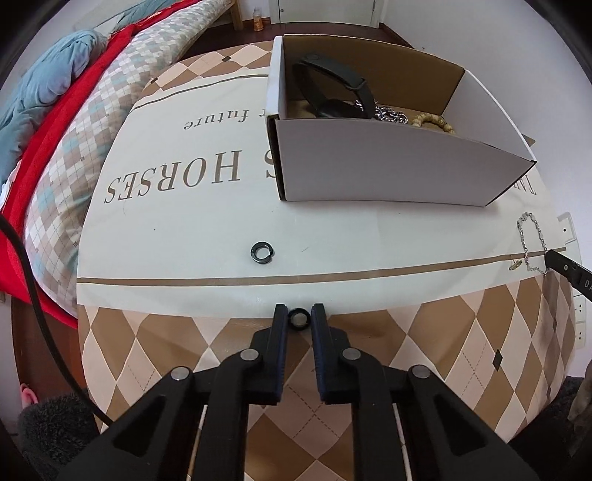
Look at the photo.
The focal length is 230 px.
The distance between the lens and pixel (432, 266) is 134 millimeters.
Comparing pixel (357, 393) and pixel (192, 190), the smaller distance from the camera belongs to pixel (357, 393).
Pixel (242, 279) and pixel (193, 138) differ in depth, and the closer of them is pixel (242, 279).
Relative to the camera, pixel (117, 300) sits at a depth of 130 millimeters.
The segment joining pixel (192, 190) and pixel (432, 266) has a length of 180 millimeters.
